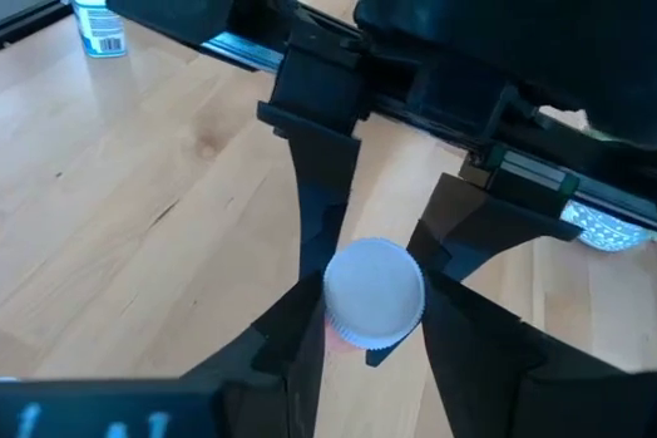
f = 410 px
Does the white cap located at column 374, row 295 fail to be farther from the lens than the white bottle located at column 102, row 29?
yes
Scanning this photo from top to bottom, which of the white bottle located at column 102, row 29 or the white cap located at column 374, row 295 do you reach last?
the white cap
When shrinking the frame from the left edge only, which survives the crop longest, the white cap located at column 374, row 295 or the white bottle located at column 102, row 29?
the white cap
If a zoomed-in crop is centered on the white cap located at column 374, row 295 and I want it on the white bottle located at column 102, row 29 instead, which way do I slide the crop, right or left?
left
